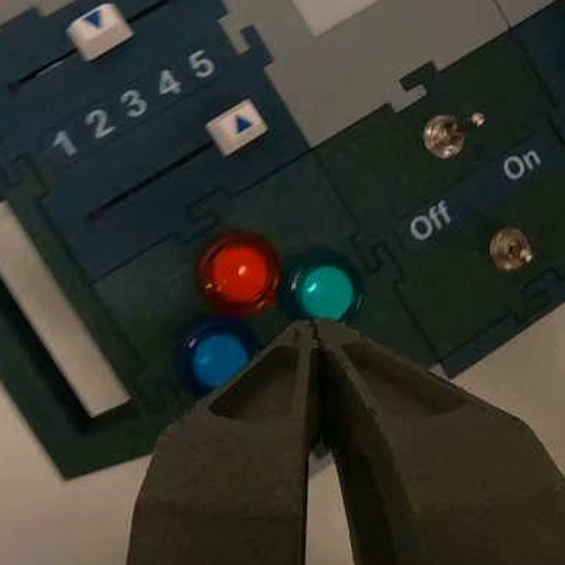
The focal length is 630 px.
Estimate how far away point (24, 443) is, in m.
0.296
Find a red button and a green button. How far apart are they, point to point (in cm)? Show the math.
Red button: at (238, 267), depth ≈ 23.7 cm
Green button: at (324, 286), depth ≈ 24.0 cm
Offset in the image plane ≈ 3.3 cm
Depth offset = 24.0 - 23.7 = 0.3 cm
Straight-line distance = √(offset in the image plane² + depth offset²) = √(3.3² + 0.3²) = 3.3 cm
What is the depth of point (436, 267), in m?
0.257
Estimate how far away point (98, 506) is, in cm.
30.3
